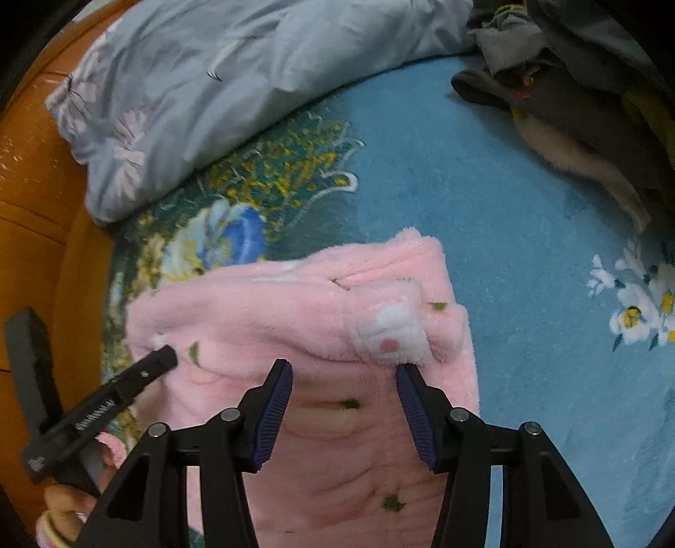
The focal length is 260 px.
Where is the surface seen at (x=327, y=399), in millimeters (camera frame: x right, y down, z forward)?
(-8, 56, 132)

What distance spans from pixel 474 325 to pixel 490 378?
0.038m

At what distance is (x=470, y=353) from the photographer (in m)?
0.119

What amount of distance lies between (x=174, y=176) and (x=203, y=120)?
0.301ft

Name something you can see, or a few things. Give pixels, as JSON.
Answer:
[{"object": "orange wooden headboard", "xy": [38, 189]}]

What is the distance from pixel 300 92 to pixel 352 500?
38.2 centimetres

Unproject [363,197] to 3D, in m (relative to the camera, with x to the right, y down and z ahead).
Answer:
(0.019, -0.082, 0.206)

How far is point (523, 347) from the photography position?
0.142 m

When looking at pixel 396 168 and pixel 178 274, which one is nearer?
pixel 396 168

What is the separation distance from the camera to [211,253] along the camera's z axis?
0.845 ft

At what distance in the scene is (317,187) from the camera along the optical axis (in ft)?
0.741

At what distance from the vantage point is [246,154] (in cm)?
28.1

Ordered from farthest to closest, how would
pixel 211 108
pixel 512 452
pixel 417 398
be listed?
pixel 211 108
pixel 417 398
pixel 512 452

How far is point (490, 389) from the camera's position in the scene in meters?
0.144

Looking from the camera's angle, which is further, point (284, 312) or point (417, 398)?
point (284, 312)

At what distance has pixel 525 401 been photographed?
13.2cm

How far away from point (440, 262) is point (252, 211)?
19.8 cm

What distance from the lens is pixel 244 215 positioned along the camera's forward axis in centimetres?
25.2
